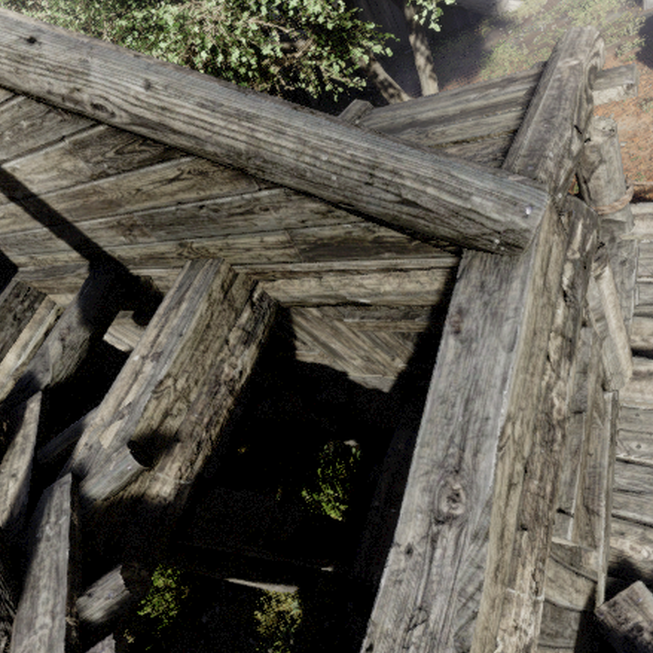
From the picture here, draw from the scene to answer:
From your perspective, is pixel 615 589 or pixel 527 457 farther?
pixel 615 589

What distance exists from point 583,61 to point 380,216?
233cm

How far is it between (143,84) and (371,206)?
54.8 inches

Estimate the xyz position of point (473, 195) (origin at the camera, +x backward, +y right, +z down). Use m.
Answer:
(-2.40, 0.74, -0.66)

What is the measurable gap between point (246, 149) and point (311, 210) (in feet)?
1.96

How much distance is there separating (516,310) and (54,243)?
4.86m

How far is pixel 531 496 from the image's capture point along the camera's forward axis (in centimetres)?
230

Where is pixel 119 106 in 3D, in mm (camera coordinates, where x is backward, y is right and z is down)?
(-2635, -1147, -1221)

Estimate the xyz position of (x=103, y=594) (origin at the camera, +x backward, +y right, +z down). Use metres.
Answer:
(-2.56, -1.22, 1.46)

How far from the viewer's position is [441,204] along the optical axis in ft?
8.02

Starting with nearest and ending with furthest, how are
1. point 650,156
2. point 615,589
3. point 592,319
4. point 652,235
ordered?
1. point 592,319
2. point 615,589
3. point 652,235
4. point 650,156

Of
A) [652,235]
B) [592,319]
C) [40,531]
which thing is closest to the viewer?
[40,531]

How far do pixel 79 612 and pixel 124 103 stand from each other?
2.80m

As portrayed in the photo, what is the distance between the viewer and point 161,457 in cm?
354

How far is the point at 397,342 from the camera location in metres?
4.62

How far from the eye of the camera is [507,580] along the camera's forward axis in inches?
84.3

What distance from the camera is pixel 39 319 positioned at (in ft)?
21.2

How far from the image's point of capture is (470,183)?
7.91 ft

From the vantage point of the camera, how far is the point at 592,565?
3.43 metres

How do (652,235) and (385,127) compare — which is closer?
(385,127)

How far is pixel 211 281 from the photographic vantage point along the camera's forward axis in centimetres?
390

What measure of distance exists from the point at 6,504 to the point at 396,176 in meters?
3.46

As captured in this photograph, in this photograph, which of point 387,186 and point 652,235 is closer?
point 387,186
